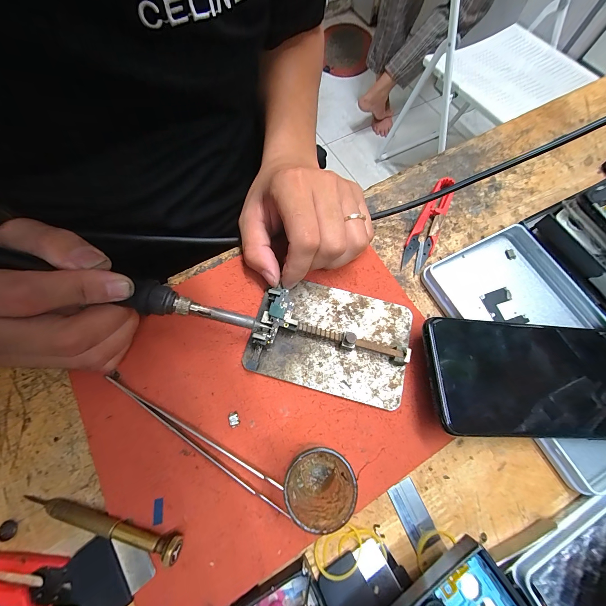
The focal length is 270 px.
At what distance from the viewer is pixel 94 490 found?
0.578ft

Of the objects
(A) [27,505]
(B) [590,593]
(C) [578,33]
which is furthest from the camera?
(C) [578,33]

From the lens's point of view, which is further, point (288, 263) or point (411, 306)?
point (411, 306)

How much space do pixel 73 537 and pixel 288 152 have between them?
1.059 ft

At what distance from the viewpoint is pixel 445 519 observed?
172 mm

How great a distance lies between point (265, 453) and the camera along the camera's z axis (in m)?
0.181

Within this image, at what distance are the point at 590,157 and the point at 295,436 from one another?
0.397 metres

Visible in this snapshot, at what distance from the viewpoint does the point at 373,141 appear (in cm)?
117.9

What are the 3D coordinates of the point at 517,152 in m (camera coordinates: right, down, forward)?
(0.223, -0.156, 0.277)

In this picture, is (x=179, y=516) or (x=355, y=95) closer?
(x=179, y=516)

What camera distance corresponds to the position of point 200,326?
20.9 centimetres

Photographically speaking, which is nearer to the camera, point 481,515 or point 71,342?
point 71,342

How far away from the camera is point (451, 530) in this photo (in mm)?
171

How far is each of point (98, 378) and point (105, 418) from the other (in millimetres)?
29

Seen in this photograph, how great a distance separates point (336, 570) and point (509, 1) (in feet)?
4.848

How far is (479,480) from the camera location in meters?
0.181

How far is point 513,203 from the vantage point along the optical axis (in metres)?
0.258

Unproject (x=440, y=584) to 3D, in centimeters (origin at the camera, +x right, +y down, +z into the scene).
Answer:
(7.0, 14.4, 13.6)

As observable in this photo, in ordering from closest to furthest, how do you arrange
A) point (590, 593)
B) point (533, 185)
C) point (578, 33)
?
point (590, 593) < point (533, 185) < point (578, 33)

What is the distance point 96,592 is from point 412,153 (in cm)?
147.6

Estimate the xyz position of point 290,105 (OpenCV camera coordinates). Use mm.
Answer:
(-13, -201, 271)

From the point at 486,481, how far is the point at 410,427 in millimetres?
59

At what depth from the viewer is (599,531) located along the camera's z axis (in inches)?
6.15
